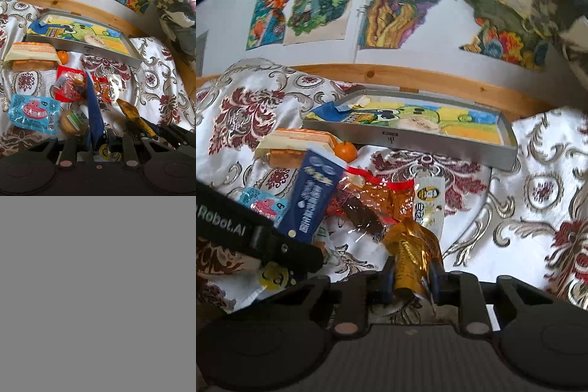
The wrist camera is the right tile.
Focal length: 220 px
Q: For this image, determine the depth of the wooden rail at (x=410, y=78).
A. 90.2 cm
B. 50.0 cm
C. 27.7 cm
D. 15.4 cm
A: B. 50.0 cm
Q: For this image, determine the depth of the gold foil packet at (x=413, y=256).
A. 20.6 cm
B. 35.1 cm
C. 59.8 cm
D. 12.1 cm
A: D. 12.1 cm
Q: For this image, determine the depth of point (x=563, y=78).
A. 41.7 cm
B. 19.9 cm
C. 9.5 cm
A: A. 41.7 cm
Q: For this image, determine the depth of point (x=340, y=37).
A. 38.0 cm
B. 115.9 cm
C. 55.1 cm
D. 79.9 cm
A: C. 55.1 cm
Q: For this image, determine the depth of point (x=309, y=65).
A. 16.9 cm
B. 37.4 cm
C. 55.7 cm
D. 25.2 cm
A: C. 55.7 cm
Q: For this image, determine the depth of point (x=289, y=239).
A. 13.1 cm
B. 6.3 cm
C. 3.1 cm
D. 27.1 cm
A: A. 13.1 cm
